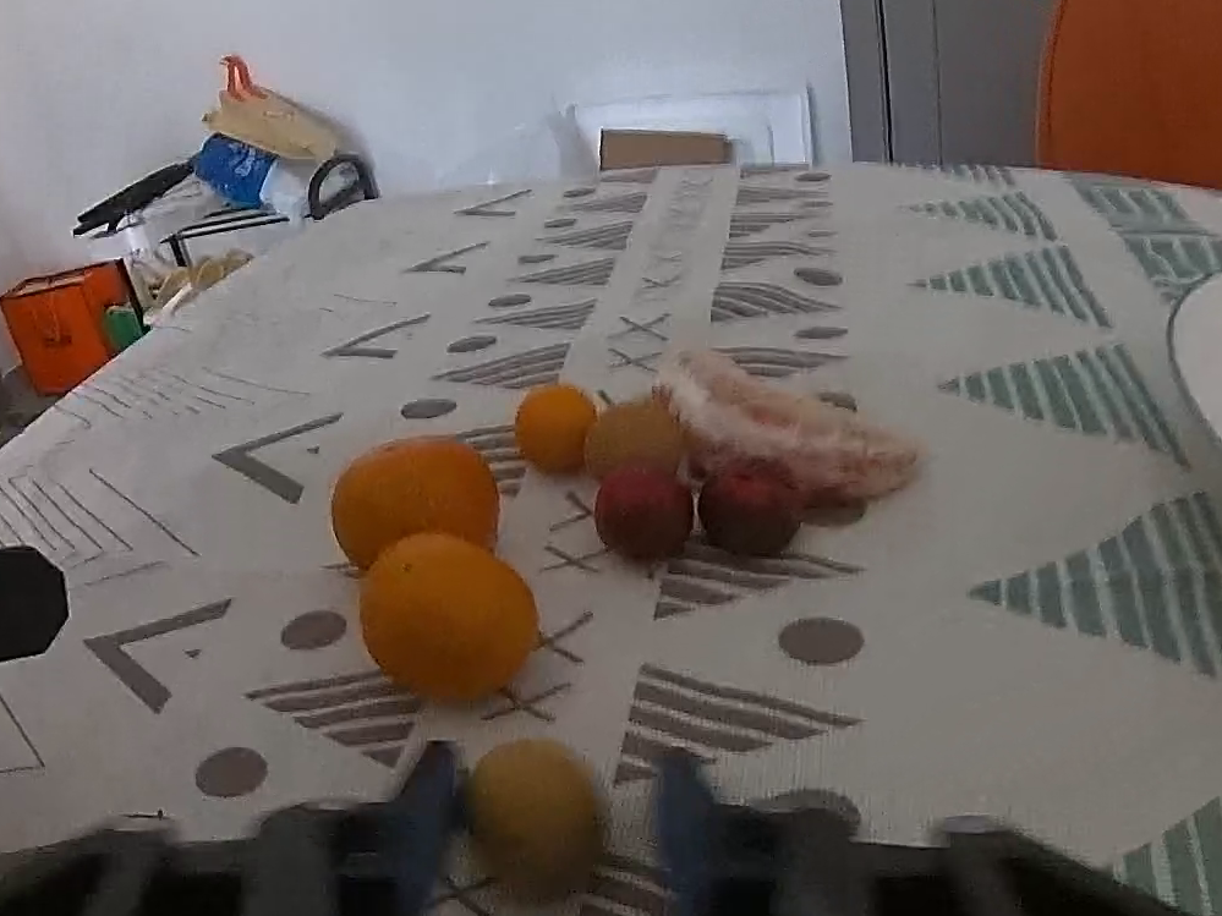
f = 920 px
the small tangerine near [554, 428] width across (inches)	0.8
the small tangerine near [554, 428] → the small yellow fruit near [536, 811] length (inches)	5.7
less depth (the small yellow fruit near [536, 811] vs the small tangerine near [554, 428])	small yellow fruit
